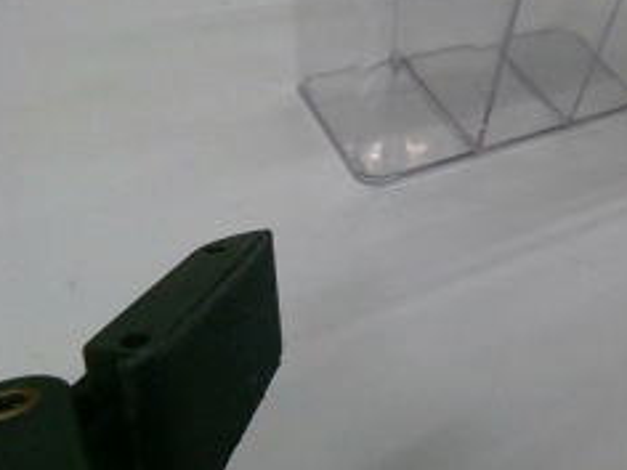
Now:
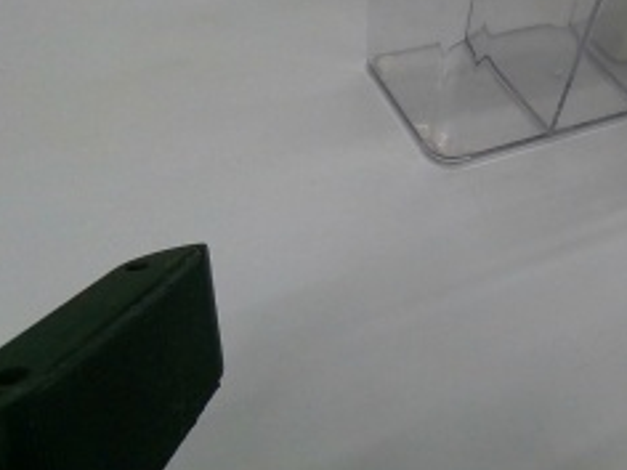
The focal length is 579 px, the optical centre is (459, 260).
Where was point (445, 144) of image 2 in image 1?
[373, 164]
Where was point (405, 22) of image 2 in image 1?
[329, 44]
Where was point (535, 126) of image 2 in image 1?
[462, 144]
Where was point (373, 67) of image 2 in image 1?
[303, 89]
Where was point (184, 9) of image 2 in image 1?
[108, 31]
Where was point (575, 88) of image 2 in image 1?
[500, 106]
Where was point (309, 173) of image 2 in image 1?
[236, 196]
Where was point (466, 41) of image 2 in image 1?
[391, 60]
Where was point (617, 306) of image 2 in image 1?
[545, 318]
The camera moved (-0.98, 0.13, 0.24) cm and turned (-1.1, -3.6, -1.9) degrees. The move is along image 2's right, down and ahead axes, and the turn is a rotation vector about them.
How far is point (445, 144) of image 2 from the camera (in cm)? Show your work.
In image 1: (373, 164)
Lens distortion: small
Corrected for the turn = (373, 164) rotated by (1.1, 3.6, 1.9) degrees = (413, 151)
Shift in x = 413 - 445 = -32 px
Pixels from centre = 413 - 459 = -46 px
Depth = (focal length * move right - pixels from centre * move ahead) / shift = (579 * (-0.98) - (-46) * 0.24) / (-32) = (-567.42 - (-11.04)) / (-32) = -556.38 / (-32) = 17.4 cm
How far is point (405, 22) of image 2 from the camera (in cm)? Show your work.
In image 1: (329, 44)
Lens distortion: small
Corrected for the turn = (329, 44) rotated by (1.1, 3.6, 1.9) degrees = (373, 30)
Shift in x = 373 - 405 = -32 px
Pixels from centre = 373 - 459 = -86 px
Depth = (focal length * move right - pixels from centre * move ahead) / shift = (579 * (-0.98) - (-86) * 0.24) / (-32) = (-567.42 - (-20.64)) / (-32) = -546.78 / (-32) = 17.1 cm
